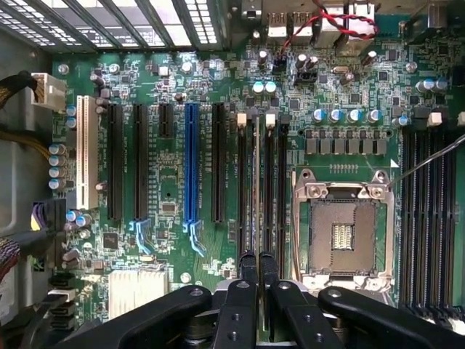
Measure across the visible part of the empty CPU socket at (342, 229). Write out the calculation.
Actual size: about 7.3 cm
Opposite edges: (296, 229), (392, 229)
Size in the image = 392 - 296 = 96 px
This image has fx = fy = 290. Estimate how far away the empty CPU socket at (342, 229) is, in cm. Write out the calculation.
Distance from the camera = focal length * actual size / size in the image = 290 * 7.3 / 96 = 22.1 cm
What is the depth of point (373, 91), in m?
0.22
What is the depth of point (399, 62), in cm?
21.5
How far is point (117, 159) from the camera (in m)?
0.22
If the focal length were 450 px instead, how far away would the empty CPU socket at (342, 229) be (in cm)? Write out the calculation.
Distance from the camera = focal length * actual size / size in the image = 450 * 7.3 / 96 = 34.2 cm
